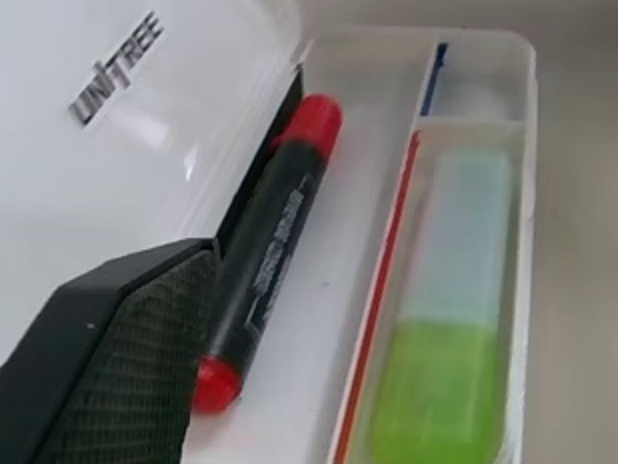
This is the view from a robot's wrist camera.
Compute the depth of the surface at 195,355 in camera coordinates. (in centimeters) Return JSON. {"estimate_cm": 9.9}
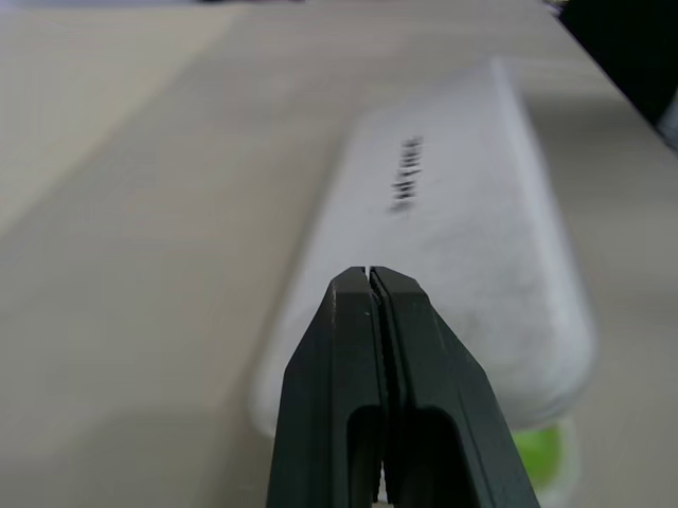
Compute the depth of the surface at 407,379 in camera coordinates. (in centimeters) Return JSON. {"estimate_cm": 6.2}
